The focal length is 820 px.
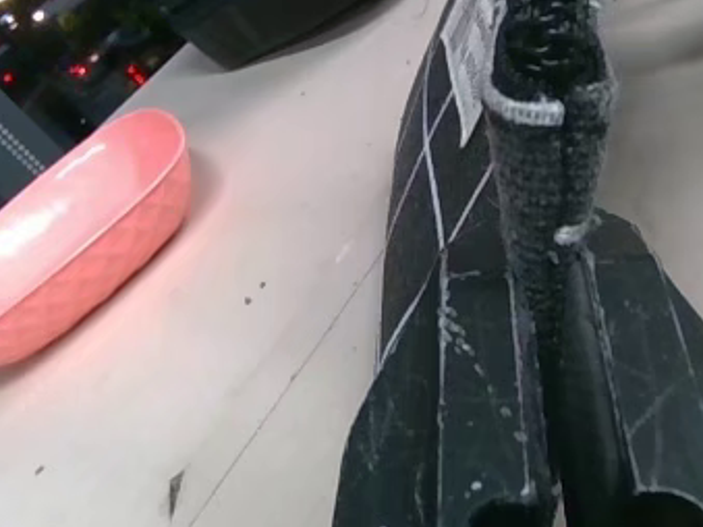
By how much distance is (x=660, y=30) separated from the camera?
24.5 cm

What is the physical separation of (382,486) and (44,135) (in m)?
0.784

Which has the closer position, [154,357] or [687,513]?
[687,513]

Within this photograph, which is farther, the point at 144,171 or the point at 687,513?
the point at 144,171

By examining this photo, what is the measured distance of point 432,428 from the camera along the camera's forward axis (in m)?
0.064

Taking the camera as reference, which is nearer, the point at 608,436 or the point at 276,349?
the point at 608,436

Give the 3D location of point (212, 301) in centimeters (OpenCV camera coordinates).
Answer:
(-4.9, 1.3, 30.5)

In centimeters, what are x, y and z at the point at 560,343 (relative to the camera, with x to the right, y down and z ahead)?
(1.8, 0.7, 7.1)

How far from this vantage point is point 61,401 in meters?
0.320

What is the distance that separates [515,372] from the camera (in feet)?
0.212

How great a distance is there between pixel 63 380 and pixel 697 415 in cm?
30.5

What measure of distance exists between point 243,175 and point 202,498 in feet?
0.601

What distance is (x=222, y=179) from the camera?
38.8 centimetres

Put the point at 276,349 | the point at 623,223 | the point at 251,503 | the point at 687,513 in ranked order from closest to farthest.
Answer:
the point at 687,513, the point at 623,223, the point at 251,503, the point at 276,349

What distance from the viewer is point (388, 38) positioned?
1.278 ft

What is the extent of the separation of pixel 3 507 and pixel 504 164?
0.264 meters

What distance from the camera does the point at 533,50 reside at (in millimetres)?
67

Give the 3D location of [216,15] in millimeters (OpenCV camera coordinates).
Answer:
(-75, -140, 465)

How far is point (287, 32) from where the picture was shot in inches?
17.79

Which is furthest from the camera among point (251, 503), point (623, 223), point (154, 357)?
point (154, 357)

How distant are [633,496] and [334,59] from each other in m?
0.381

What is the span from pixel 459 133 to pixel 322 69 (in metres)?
0.274

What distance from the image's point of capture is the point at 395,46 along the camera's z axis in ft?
1.242
